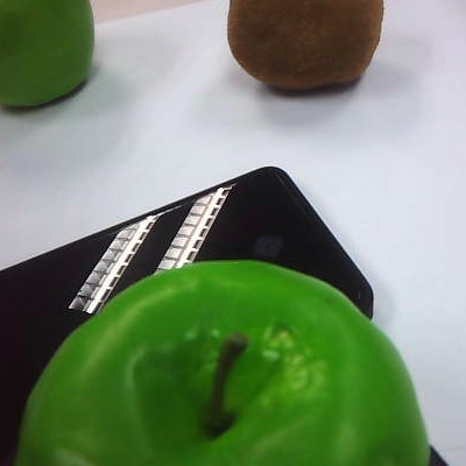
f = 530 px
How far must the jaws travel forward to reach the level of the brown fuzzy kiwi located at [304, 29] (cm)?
17.6
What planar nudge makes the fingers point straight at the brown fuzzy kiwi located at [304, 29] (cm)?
right by 1.8 and up by 4.4
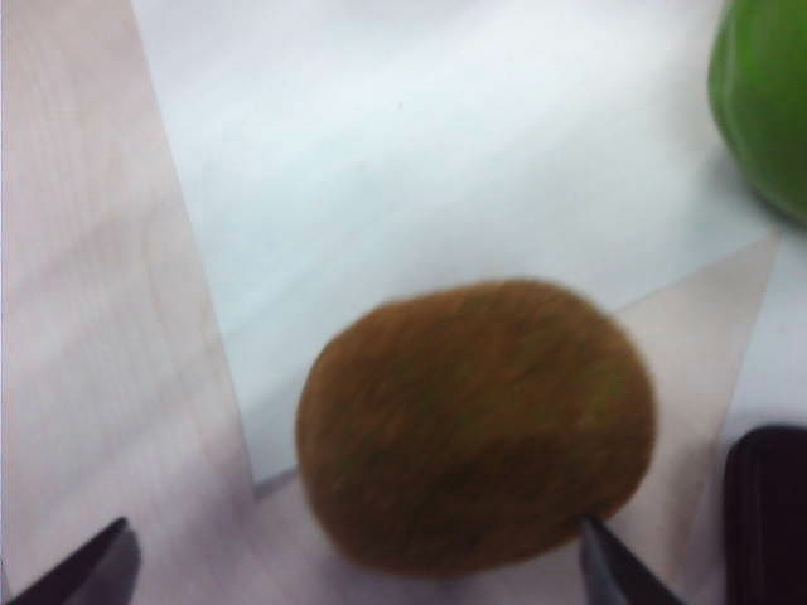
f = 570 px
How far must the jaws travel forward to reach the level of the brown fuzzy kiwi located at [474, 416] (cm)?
0.7
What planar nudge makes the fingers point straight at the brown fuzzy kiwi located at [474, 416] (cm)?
right by 1.9 and up by 1.8
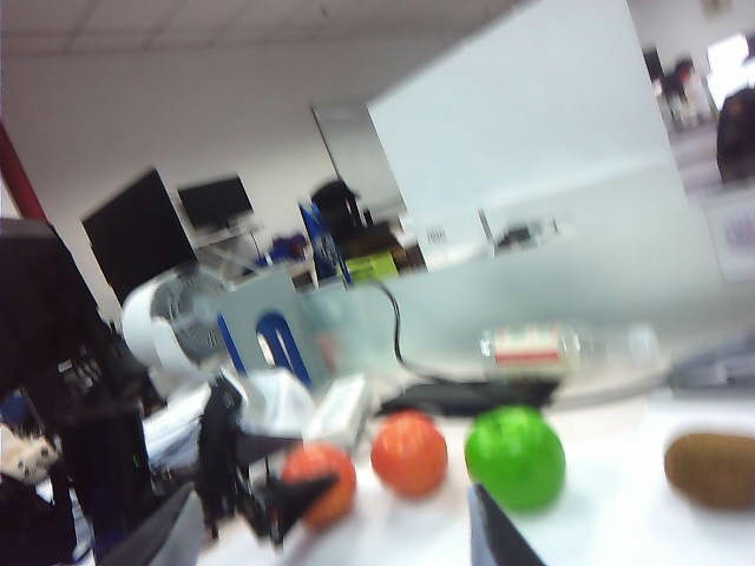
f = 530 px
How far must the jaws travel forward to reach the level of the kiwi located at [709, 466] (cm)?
17.7
